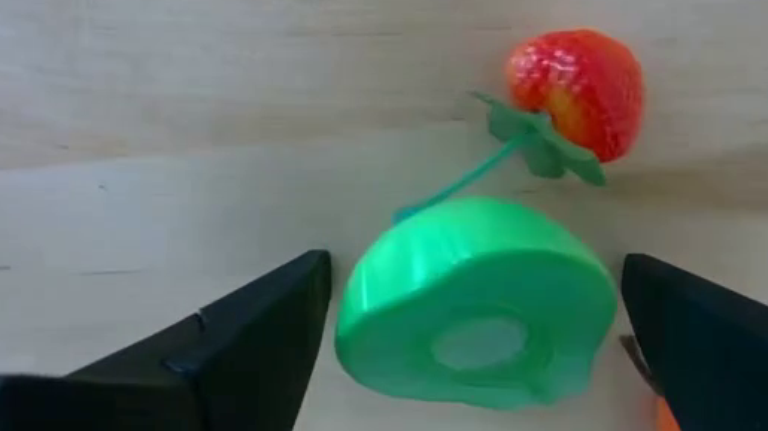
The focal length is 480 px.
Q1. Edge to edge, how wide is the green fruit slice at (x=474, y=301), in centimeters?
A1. 5 centimeters

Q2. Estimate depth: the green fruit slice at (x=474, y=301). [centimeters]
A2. 9 centimeters

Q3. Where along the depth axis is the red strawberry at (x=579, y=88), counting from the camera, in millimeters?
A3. 89 millimeters

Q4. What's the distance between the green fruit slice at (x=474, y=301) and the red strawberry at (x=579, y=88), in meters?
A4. 0.04 meters

